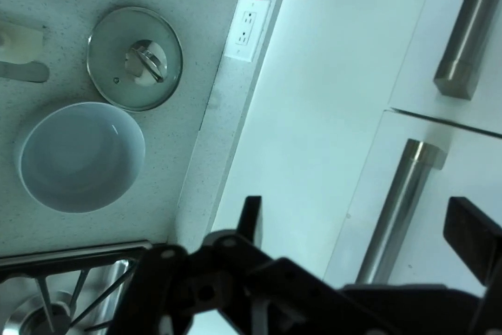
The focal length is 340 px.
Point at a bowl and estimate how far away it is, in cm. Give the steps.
Location: (79, 147)
Endpoints: (71, 104), (90, 211)
Apparent size = √((90 − 71)² + (211 − 104)²) = 109 px
Actual size ≈ 16.7 cm
Distance from the camera = focal length × actual size ÷ apparent size = 340 × 16.7 ÷ 109 = 52.1 cm
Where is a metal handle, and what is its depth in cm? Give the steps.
Location: (457, 73)
Endpoints: (448, 41), (483, 50)
Apparent size = √((483 − 448)² + (50 − 41)²) = 36 px
Actual size ≈ 1.9 cm
Distance from the camera = focal length × actual size ÷ apparent size = 340 × 1.9 ÷ 36 = 17.9 cm
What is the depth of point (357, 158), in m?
0.564
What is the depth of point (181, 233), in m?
0.745
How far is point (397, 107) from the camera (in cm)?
21.4
